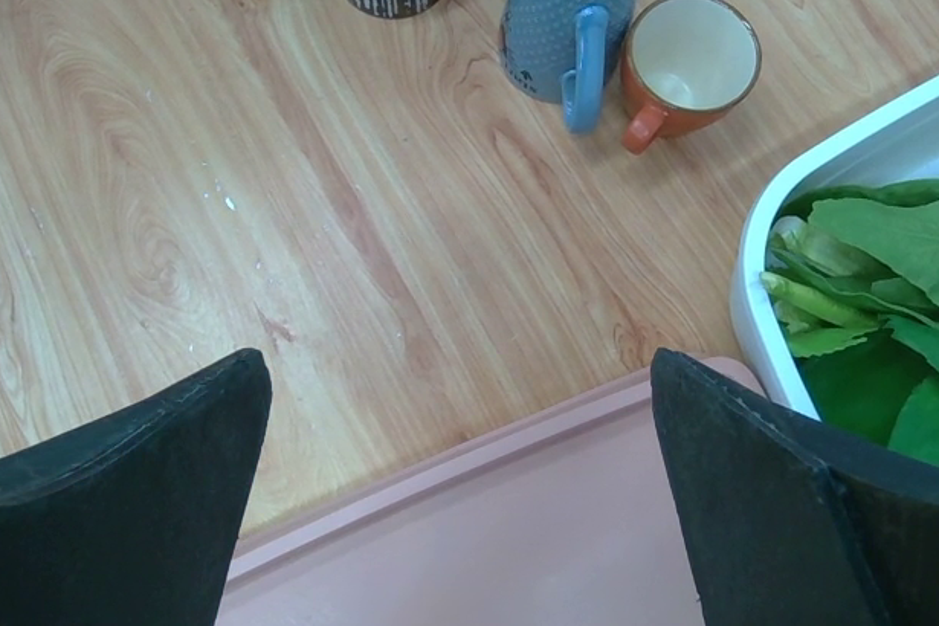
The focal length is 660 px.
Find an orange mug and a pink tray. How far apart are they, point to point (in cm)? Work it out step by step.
Orange mug: pixel (689, 63), depth ≈ 31.6 cm
Pink tray: pixel (506, 556), depth ≈ 30.6 cm
Difference in the image plane ≈ 25.1 cm
Depth difference = 31.6 - 30.6 = 1.0 cm
Total distance = sqrt(difference in the image plane^2 + depth difference^2) = sqrt(25.1^2 + 1.0^2) = 25.1 cm
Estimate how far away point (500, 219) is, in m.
0.352
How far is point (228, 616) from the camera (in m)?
0.298
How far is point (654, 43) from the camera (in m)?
0.317
